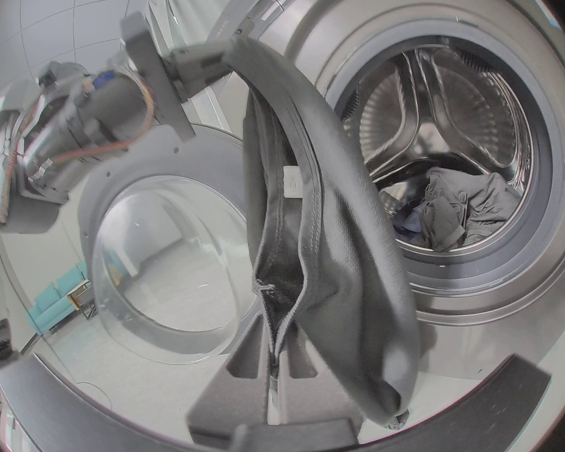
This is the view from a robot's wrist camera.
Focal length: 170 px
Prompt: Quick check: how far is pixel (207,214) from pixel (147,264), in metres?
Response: Approximately 0.143 metres.

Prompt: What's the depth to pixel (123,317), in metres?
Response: Approximately 0.246 metres.

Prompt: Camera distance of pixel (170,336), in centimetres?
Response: Approximately 27.4 centimetres.

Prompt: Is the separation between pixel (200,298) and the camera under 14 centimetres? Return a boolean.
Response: False

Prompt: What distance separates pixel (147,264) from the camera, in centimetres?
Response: Approximately 24.0 centimetres.

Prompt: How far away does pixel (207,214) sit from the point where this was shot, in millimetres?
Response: Approximately 238 millimetres.

